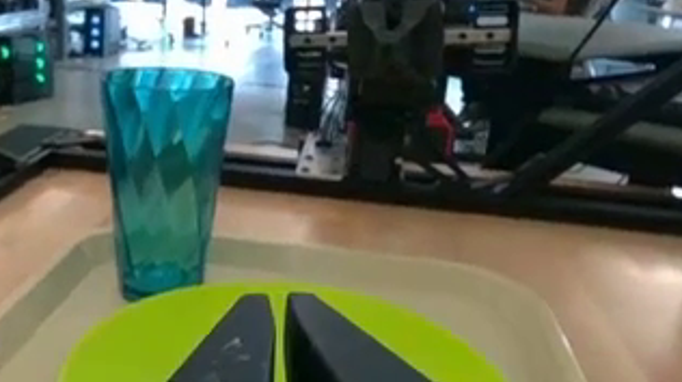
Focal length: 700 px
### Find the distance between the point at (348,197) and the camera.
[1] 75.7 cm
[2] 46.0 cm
1

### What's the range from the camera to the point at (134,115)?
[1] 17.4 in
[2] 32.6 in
1

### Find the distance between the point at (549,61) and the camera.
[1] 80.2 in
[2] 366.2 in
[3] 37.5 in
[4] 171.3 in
3

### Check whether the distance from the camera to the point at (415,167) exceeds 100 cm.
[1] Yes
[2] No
2

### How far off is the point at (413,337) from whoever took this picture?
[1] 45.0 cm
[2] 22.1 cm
1

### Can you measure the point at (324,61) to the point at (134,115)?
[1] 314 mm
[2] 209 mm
2

